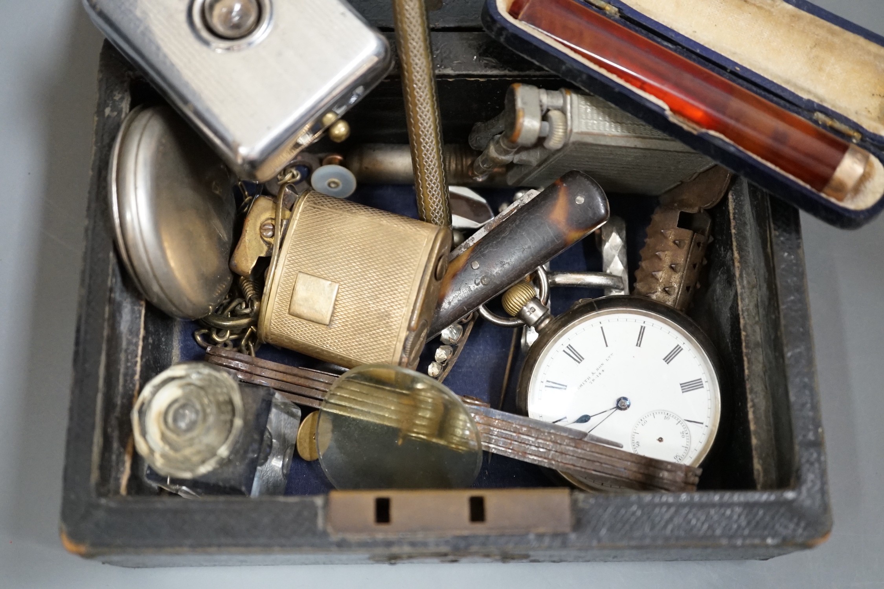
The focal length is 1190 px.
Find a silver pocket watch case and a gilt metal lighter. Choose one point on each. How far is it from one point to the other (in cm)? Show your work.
Silver pocket watch case: pixel (171, 213), depth ≈ 27.7 cm
Gilt metal lighter: pixel (353, 283), depth ≈ 29.0 cm
Gap across the image ≈ 4.4 cm
Depth gap = 29.0 - 27.7 = 1.3 cm
Straight-line distance = sqrt(gap across the image^2 + depth gap^2) = sqrt(4.4^2 + 1.3^2) = 4.6 cm
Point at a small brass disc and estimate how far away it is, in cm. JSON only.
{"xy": [307, 438], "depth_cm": 30.5}
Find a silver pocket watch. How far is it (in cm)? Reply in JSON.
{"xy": [620, 369], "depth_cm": 30.1}
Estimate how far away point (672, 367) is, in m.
0.300
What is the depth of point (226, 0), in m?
0.268
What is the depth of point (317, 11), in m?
0.269
